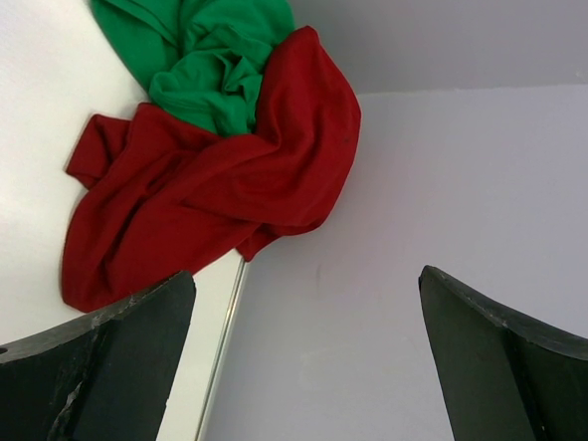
The lateral offset of the cloth @ x=180, y=195 from the gripper fingertips is 10.1cm left.
In the gripper's forward direction, the gap from the tips to the cloth @ x=180, y=195 measures 12.9cm.
